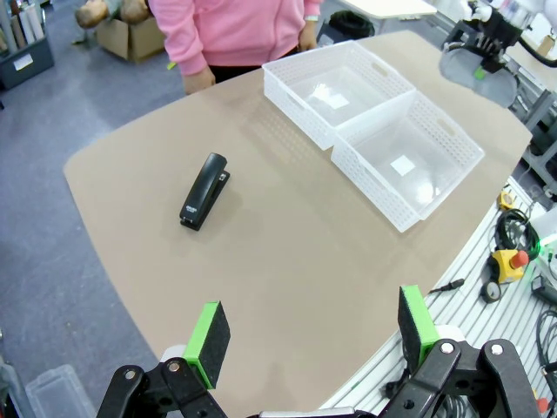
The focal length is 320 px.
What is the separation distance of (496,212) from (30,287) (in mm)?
1922

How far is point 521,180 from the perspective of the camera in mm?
1948

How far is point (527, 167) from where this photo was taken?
2.055 metres

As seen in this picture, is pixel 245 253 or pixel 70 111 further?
pixel 70 111

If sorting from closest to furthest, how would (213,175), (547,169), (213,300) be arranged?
1. (213,300)
2. (213,175)
3. (547,169)

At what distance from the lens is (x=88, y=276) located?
1258 mm

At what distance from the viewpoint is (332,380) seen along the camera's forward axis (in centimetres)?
39.8

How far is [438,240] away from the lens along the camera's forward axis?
539mm

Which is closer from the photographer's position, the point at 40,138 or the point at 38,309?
the point at 38,309

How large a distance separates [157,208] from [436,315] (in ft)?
1.974

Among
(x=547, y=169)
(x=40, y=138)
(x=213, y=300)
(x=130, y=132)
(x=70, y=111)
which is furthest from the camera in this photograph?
(x=547, y=169)

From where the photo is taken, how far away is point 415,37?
960 millimetres

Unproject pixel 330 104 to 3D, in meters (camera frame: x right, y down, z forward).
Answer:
(0.113, -0.244, 0.668)

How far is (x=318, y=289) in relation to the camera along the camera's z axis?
18.25 inches

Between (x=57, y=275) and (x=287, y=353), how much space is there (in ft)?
4.429

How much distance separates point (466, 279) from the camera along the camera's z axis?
662mm

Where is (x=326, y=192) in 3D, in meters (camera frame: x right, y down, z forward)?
(0.083, -0.039, 0.552)

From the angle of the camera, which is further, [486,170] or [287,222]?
[486,170]

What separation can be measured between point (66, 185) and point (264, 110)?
1419 millimetres

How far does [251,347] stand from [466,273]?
560 millimetres

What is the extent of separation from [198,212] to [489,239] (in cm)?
75.1

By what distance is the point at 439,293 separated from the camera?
63.2 centimetres

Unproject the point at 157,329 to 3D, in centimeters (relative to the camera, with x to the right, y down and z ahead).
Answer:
(-17.0, 16.1, 39.9)
